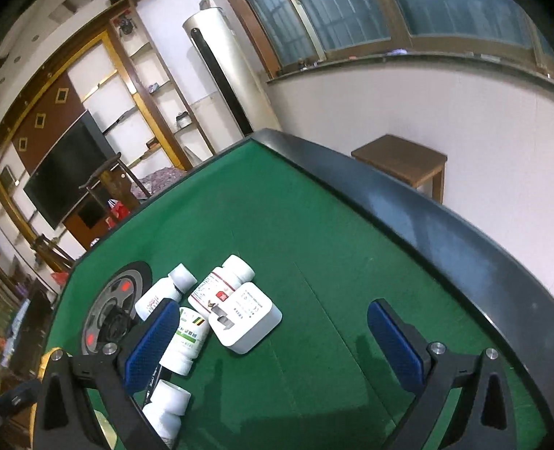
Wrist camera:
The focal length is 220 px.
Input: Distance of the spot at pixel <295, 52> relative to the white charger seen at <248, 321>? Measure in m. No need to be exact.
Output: 1.78 metres
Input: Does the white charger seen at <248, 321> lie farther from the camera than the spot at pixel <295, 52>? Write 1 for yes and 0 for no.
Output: 0
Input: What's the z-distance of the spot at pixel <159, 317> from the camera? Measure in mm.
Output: 83 millimetres
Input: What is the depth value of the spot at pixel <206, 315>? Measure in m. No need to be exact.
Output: 0.16 metres
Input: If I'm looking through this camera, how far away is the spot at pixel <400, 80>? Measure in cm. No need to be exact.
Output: 66 centimetres
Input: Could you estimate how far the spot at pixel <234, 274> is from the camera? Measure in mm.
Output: 183 millimetres
